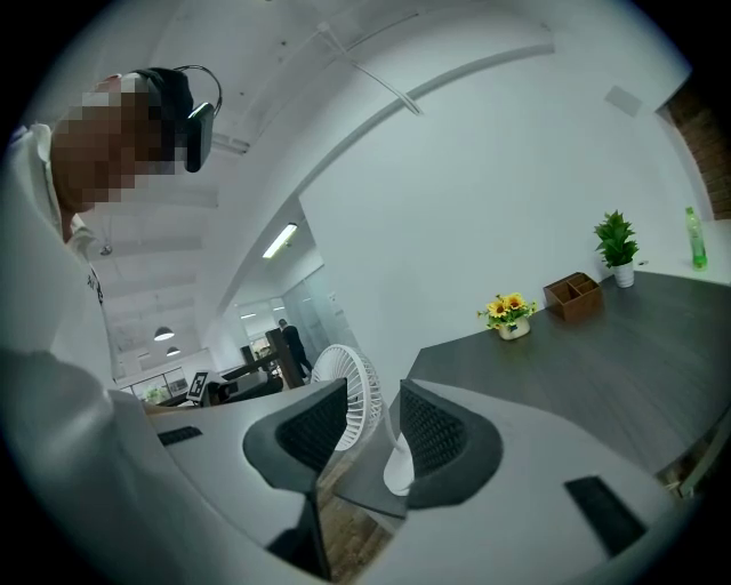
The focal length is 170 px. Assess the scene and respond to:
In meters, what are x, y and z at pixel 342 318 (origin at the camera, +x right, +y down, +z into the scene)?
(-0.540, 0.449, 3.533)

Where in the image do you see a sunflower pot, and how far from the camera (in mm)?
(508, 314), 524 mm

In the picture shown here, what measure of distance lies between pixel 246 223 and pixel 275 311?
10.223 ft

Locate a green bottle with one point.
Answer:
(693, 239)

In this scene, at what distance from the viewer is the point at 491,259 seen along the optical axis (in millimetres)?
692

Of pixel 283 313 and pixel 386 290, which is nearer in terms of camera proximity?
pixel 386 290

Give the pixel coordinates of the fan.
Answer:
(353,390)

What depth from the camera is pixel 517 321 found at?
52.7 centimetres

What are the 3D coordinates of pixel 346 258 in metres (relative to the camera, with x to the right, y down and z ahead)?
(-0.138, -0.240, 1.086)

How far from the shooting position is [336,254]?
1.122 meters

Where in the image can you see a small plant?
(617, 246)

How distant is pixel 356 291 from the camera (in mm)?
1090

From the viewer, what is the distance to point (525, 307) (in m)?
0.499

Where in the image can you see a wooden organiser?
(571, 296)

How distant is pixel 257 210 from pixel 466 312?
6.468 feet

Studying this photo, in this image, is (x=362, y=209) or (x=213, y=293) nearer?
(x=362, y=209)

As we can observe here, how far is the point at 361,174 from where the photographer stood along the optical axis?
93.1 cm

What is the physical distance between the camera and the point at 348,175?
972mm

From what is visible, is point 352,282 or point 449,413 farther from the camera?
point 352,282

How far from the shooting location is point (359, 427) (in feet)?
0.568

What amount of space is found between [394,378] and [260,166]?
7.493 feet

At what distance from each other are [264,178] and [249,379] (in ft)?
6.204
